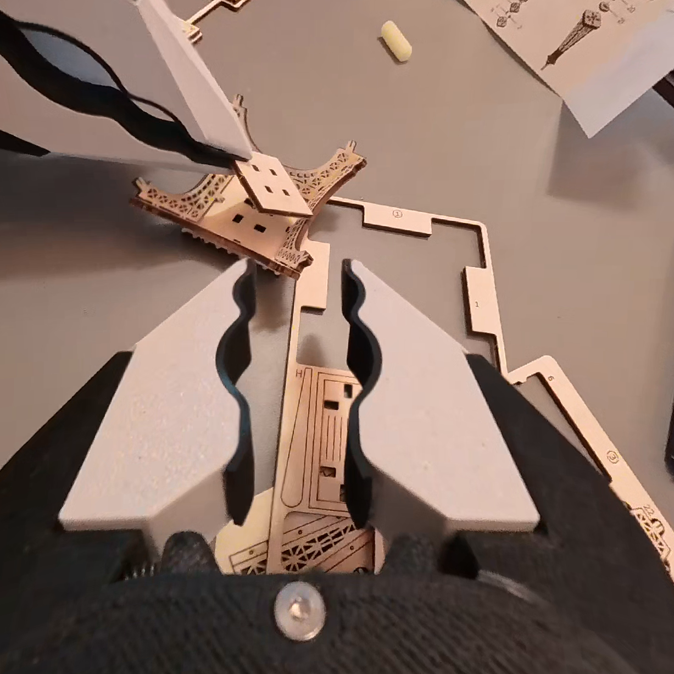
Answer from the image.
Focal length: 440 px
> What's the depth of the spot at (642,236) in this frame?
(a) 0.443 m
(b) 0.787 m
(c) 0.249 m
c
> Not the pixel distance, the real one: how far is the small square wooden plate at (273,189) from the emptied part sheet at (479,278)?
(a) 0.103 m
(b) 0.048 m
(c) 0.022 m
a
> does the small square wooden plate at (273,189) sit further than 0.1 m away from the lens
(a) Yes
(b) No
a
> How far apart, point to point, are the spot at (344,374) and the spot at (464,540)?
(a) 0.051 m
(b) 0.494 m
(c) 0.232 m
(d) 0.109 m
d
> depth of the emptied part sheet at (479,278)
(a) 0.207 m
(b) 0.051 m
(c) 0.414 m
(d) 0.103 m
a
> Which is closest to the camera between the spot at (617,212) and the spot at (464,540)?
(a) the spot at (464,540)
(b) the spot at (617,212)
a
